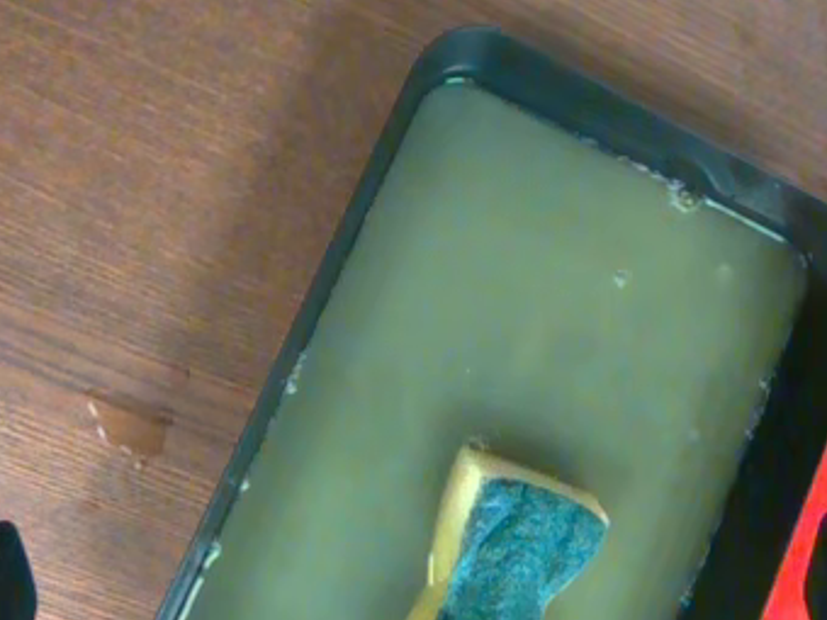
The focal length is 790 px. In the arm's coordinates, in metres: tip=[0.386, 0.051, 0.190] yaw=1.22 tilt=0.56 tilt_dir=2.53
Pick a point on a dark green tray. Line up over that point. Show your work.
Dark green tray: at (375, 256)
Going straight down, the gripper lands at: (340, 416)
Offset right in the picture ~ 0.012 m
Offset up in the picture ~ 0.060 m
Picture right, in the arm's axes = (cos(yaw), sin(yaw)) = (cos(1.22), sin(1.22)) = (0.344, 0.939)
Picture up, in the arm's axes = (-sin(yaw), cos(yaw)) = (-0.939, 0.344)
Move = offset right * picture right + offset up * picture up = 0.012 * (0.344, 0.939) + 0.060 * (-0.939, 0.344) = (-0.052, 0.032) m
Target = tip + move = (0.386, 0.051) + (-0.052, 0.032) = (0.334, 0.083) m
Length of the move = sqrt((-0.052)**2 + 0.032**2) = 0.061 m
Lined up to begin with (within 0.02 m)? 0.061 >= 0.02, so no
